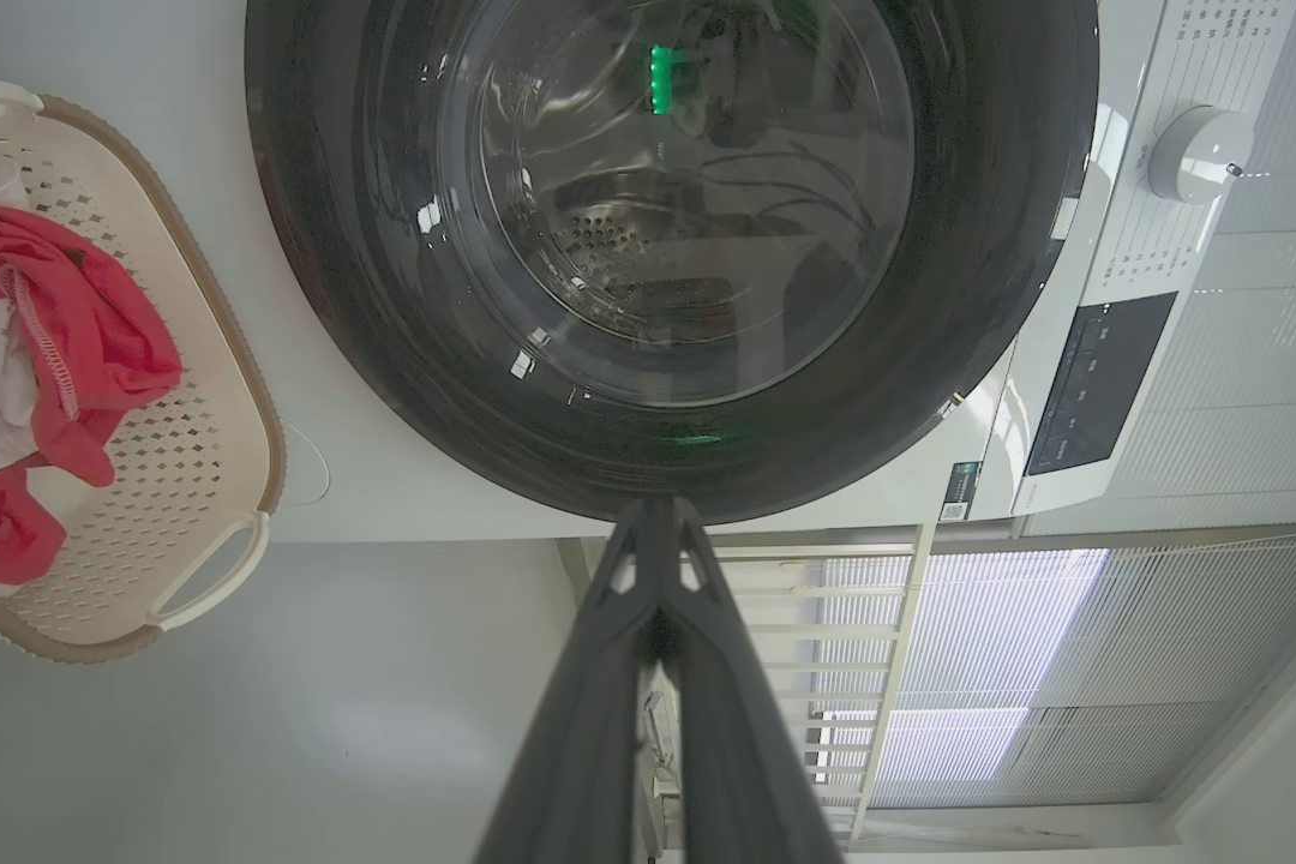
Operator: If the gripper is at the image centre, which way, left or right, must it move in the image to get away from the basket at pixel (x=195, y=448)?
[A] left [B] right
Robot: B
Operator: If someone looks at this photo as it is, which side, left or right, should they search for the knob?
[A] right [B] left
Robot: A
